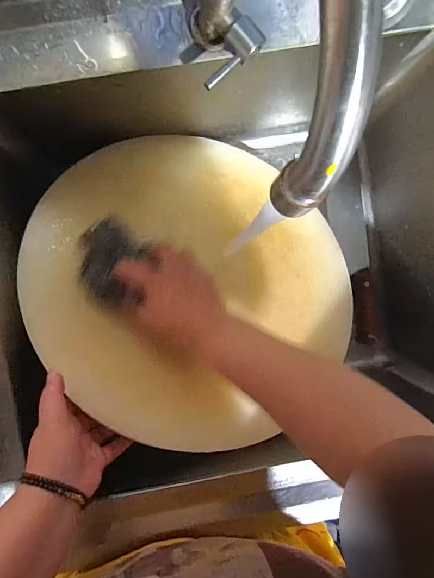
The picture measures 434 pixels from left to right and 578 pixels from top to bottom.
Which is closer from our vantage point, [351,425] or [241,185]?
[351,425]

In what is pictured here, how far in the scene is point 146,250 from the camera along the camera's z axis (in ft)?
1.297

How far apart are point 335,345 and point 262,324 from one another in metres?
0.102

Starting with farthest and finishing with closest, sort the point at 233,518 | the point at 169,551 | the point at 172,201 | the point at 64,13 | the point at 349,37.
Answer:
the point at 172,201 → the point at 233,518 → the point at 64,13 → the point at 169,551 → the point at 349,37

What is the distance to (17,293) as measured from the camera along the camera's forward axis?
403 millimetres

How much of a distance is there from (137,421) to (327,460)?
0.198 m

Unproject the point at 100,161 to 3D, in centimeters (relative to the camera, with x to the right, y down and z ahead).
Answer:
(-15.4, -16.9, 49.0)

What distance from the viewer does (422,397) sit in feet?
1.543

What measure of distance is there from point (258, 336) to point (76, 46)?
0.317 meters

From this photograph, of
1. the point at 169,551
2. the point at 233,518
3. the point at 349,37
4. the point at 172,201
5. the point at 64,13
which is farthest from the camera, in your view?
the point at 172,201

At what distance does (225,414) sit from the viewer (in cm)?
41.0

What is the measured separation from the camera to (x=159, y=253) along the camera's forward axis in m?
0.389

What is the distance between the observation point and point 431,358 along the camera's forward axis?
20.13 inches

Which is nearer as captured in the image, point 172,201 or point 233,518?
point 233,518

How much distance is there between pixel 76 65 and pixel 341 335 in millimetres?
425

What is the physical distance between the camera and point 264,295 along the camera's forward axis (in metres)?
0.479

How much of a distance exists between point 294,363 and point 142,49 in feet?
1.069

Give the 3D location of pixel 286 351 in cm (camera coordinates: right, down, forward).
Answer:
(6.0, 5.4, 32.3)

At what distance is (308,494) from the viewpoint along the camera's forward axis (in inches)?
15.15

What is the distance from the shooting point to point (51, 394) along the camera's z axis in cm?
35.2

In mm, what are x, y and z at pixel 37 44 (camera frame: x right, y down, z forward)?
(-167, -228, 345)

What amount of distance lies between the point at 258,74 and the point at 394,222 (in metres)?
0.292

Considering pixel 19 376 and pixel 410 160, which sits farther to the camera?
pixel 410 160
